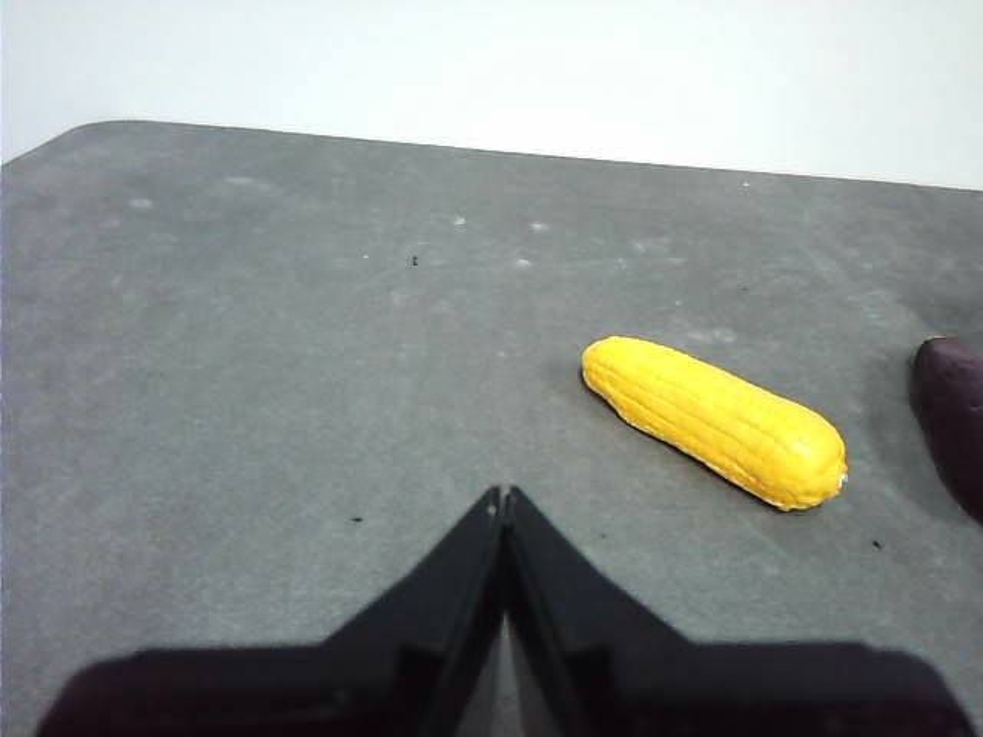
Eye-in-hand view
What's the left-right separation from the fingertips to the eggplant? Roughly is fine.
9 in to the right.
What's the left-right separation from the fingertips to the corn cob? Roughly is fine.
4 in to the right.
Robot self-check: advance 3.6 in in gripper direction; still short of the corn cob?
Yes.
Give me the range from the camera to the eggplant. Roughly is fine.
14 in.
